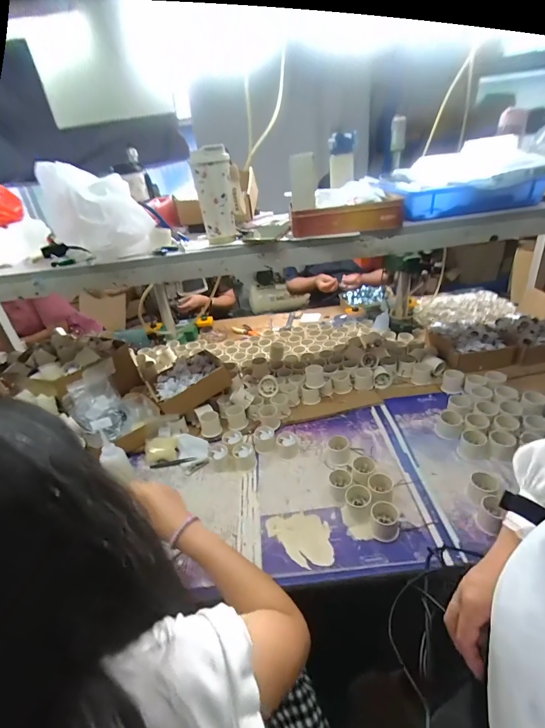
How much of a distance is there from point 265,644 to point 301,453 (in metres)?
0.486

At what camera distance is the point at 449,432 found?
86.5 cm

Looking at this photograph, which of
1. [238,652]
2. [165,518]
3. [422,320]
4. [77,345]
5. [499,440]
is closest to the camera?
[238,652]

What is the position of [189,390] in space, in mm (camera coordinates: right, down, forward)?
(-229, 74, 972)

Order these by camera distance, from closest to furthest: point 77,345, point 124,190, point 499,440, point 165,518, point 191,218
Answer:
1. point 165,518
2. point 124,190
3. point 499,440
4. point 77,345
5. point 191,218

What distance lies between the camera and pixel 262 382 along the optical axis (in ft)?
3.395

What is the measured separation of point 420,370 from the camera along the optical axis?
1.055 metres

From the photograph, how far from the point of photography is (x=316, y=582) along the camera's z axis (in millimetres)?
637

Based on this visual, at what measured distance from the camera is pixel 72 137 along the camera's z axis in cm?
121.6

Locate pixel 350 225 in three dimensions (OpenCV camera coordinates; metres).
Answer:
(0.167, -0.296, 0.755)

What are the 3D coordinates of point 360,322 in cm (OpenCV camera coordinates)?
(34.0, -16.1, 137.2)

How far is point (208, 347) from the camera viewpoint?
4.356 feet

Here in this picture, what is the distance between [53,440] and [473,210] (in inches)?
35.83

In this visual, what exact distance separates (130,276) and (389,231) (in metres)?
0.580

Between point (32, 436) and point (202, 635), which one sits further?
point (202, 635)

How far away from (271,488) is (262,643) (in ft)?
1.251

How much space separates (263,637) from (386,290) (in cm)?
145.6

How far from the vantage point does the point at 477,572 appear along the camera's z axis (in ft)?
1.325

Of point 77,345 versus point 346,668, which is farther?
point 77,345

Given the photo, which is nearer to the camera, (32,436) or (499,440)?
(32,436)

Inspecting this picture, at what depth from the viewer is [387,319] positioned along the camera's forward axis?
51.80 inches

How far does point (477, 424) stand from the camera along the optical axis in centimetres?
84.5

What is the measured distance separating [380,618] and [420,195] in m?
0.980
